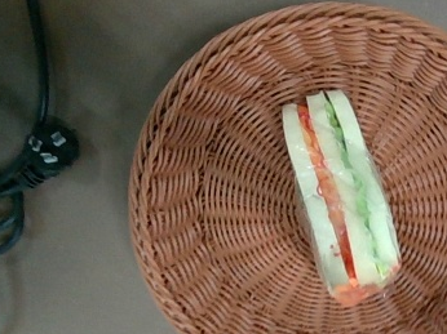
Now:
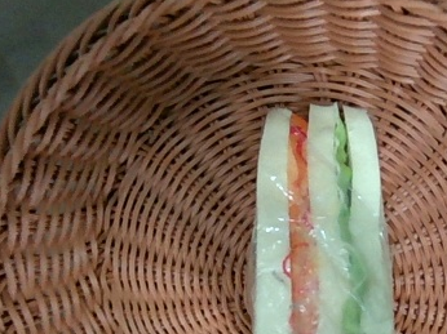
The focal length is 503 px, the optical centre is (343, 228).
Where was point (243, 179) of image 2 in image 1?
[278, 155]
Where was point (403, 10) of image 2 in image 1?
[345, 26]
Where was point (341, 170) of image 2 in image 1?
[335, 130]
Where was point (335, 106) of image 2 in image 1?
[321, 93]
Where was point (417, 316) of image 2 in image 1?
[412, 211]
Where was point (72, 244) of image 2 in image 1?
[186, 226]
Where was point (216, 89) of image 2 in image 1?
[246, 104]
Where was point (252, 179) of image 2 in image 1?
[284, 153]
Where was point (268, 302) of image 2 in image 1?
[314, 211]
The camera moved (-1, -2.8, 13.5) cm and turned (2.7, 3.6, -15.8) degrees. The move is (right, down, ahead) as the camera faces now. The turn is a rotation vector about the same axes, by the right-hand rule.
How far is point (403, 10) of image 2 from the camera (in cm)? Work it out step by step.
In image 1: (345, 26)
Lens distortion: small
Corrected for the turn = (345, 26) rotated by (-2.7, -3.6, 15.8) degrees = (365, 57)
Disparity in y = 57 − 10 = 47 px
Pixels from centre = 57 − 228 = -171 px
Depth = (focal length × move down − pixels from centre × move ahead) ÷ disparity = (503 × (-2.8) − (-171) × 13.5) ÷ 47 = (-1408.4 − (-2308.5)) ÷ 47 = 900.1 ÷ 47 = 19.2 cm
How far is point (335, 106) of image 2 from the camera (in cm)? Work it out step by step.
In image 1: (321, 93)
Lens distortion: small
Corrected for the turn = (321, 93) rotated by (-2.7, -3.6, 15.8) degrees = (324, 112)
Disparity in x = 324 − 335 = -11 px
Pixels from centre = 324 − 343 = -19 px
Depth = (focal length × move right − pixels from centre × move ahead) ÷ disparity = (503 × (-1) − (-19) × 13.5) ÷ (-11) = (-503 − (-256.5)) ÷ (-11) = -246.5 ÷ (-11) = 22.4 cm
